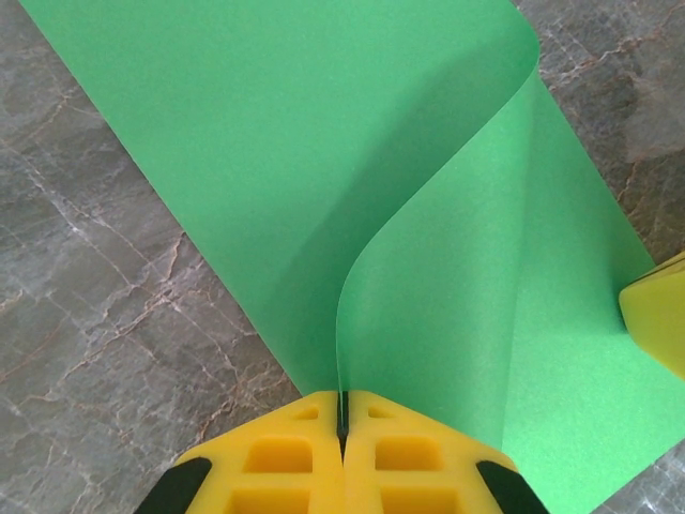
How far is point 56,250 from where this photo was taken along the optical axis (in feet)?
0.31

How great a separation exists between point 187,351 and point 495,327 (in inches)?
2.90

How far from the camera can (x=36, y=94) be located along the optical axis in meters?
0.09

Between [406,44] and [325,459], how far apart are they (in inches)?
3.68

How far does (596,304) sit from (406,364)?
0.175 feet

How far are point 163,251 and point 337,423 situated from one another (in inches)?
2.20

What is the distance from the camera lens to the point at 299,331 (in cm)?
10.0

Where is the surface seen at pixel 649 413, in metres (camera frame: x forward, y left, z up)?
(0.110, -0.082, -0.041)

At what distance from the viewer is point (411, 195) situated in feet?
0.34

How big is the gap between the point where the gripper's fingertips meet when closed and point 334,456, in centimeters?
3.0

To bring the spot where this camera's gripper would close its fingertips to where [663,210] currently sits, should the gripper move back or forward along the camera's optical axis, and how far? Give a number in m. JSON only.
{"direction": "forward", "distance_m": 0.018}

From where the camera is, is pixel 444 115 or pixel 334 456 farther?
pixel 444 115

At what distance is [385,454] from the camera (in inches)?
2.79

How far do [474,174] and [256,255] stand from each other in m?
0.06

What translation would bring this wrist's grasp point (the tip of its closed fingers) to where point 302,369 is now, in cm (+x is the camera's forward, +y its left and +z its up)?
(0.7, 1.0, 0.8)

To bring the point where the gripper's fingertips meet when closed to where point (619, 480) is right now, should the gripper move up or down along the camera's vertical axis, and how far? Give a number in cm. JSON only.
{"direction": "down", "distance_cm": 2.4}

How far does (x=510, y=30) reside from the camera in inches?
4.16

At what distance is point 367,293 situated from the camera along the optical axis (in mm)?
100

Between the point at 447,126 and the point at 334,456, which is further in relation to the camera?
the point at 447,126

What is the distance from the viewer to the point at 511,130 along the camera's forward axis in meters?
0.10

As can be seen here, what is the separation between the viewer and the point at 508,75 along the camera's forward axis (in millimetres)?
106

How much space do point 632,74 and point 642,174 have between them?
26 millimetres

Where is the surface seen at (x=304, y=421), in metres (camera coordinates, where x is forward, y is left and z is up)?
(0.076, 0.006, -0.030)

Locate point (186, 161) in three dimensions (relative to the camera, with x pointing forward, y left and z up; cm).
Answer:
(9.7, 3.5, 2.2)
